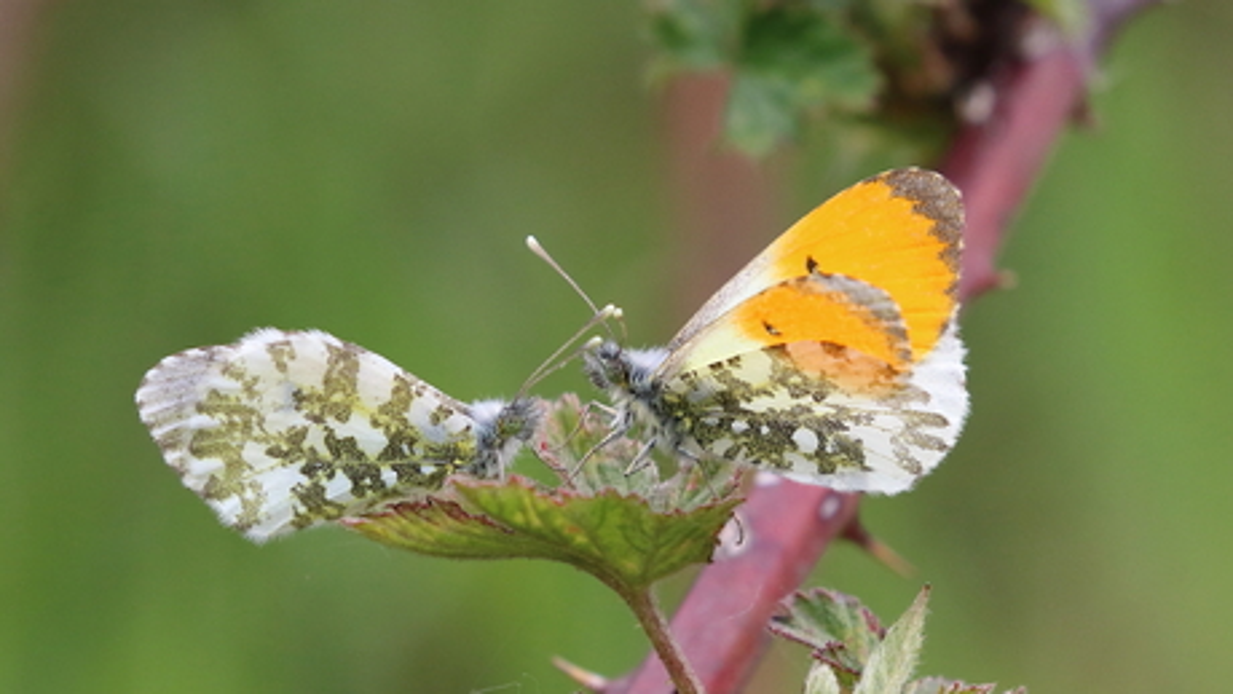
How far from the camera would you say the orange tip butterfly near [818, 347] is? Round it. About 13 cm
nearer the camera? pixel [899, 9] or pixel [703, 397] Pixel [703, 397]
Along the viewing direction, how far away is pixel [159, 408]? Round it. About 12 cm
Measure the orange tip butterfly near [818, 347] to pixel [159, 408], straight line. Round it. About 4 cm
